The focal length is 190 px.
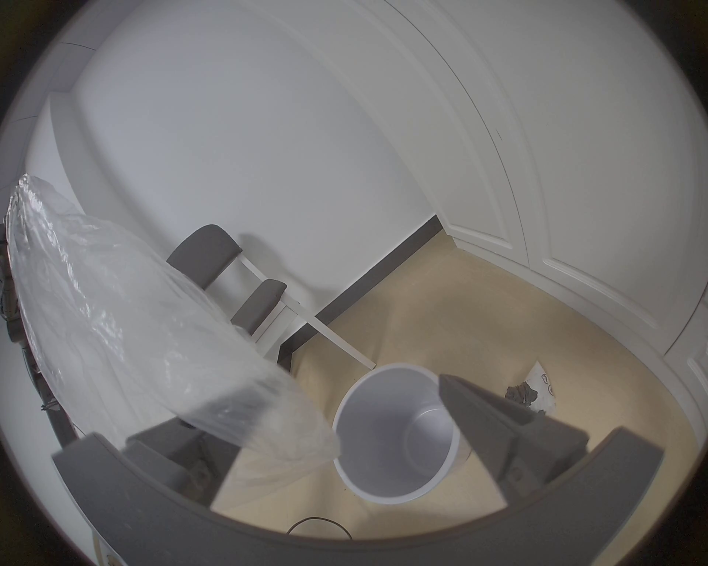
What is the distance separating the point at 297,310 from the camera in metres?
0.499

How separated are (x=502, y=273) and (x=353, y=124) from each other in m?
0.833

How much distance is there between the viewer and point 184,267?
595 mm

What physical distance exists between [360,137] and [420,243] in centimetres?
58.9

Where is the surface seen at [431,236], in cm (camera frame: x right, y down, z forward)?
(41.2, -24.8, 95.7)

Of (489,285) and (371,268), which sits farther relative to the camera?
(371,268)

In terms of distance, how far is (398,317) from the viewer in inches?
29.45

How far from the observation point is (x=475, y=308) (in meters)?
0.538

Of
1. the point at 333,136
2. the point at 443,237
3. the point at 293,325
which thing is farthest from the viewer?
the point at 293,325

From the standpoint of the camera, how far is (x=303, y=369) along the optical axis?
3.002 ft

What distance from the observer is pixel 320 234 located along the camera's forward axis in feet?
2.810

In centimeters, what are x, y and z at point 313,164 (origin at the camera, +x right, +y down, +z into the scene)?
(-17.5, -50.9, 72.2)

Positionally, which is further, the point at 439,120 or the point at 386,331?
the point at 386,331

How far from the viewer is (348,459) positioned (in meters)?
0.266

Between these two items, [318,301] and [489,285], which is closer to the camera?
[489,285]

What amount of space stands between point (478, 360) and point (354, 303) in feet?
2.282

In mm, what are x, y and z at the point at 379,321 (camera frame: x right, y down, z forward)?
(108, 164, 802)

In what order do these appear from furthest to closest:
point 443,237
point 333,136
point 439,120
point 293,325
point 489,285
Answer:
point 293,325 > point 443,237 > point 333,136 > point 489,285 > point 439,120

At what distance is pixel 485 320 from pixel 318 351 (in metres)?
0.776

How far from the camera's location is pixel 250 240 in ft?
2.630

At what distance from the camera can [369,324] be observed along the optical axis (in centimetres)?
83.8

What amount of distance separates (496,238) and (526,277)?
0.152m

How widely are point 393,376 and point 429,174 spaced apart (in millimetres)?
579
